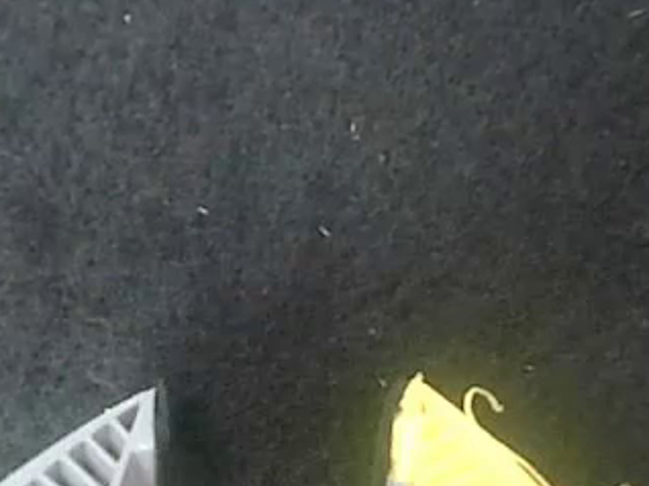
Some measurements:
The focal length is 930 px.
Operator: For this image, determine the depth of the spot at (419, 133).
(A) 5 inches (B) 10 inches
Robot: A
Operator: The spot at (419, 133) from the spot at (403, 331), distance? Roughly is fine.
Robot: 1 inch
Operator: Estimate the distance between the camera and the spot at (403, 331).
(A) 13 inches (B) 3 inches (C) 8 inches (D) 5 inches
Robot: D
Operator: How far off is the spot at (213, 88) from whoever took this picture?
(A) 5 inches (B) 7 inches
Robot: A
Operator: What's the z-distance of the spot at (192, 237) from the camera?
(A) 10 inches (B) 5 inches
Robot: B
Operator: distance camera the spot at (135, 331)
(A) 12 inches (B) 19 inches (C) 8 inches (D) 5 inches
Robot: D
